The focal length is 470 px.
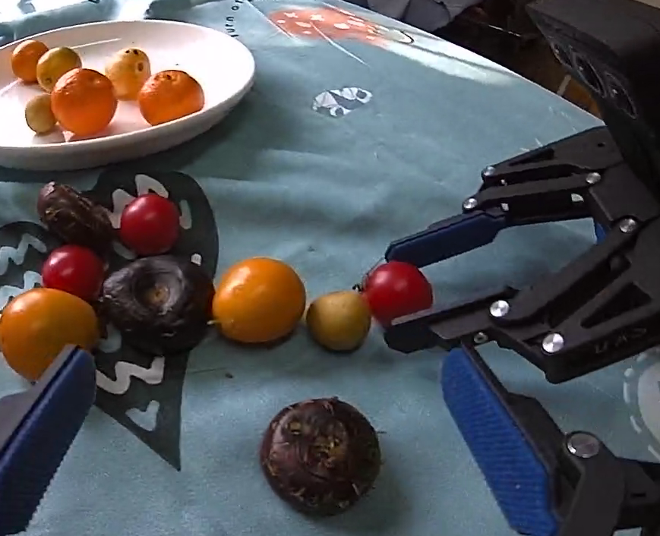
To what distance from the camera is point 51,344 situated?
0.495 ft

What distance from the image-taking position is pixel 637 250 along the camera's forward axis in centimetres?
14.1

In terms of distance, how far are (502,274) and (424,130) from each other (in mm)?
147

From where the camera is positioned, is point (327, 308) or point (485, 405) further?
point (327, 308)

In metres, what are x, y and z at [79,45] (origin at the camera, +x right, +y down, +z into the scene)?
(-0.235, -0.209, 0.360)

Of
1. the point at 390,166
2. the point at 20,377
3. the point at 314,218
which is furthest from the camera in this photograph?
the point at 390,166

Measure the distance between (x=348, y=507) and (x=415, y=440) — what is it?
0.039 meters

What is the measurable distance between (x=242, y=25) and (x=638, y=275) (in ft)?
1.530

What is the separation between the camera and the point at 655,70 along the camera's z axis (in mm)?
97

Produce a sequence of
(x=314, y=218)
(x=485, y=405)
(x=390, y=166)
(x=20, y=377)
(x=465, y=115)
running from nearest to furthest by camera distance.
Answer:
(x=485, y=405), (x=20, y=377), (x=314, y=218), (x=390, y=166), (x=465, y=115)

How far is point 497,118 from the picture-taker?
37.5 cm

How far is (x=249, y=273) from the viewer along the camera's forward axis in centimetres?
18.9

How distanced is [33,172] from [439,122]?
11.59 inches

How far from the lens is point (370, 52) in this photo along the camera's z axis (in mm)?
433

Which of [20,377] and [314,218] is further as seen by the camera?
[314,218]

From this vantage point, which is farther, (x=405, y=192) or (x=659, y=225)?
(x=405, y=192)

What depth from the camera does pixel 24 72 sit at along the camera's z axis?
0.305m

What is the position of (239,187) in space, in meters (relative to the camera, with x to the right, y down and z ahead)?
(-0.049, -0.044, 0.251)

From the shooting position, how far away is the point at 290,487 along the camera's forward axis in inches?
5.55

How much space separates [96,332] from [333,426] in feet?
0.330

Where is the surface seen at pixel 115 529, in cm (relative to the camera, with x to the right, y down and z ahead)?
(-6.9, 9.3, 13.1)

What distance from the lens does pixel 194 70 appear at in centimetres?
36.6

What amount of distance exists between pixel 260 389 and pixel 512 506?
12.2 cm
